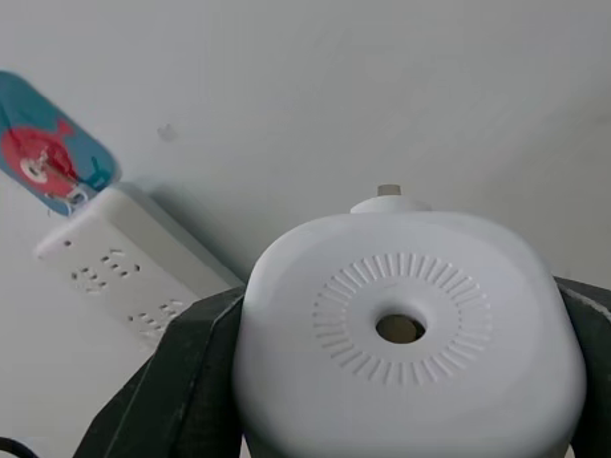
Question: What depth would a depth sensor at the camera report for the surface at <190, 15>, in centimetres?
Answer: about 24.2 cm

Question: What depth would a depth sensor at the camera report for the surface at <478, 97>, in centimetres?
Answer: about 22.0 cm

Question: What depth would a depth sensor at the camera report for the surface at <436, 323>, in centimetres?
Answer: about 8.3 cm

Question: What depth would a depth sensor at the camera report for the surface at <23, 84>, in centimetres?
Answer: about 29.3 cm

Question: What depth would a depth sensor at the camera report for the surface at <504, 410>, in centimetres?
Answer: about 6.9 cm

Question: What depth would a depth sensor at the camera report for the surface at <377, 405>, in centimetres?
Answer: about 7.2 cm

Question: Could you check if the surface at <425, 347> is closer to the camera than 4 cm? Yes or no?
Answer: no

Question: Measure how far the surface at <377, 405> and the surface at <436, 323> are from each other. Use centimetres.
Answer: about 1.8 cm

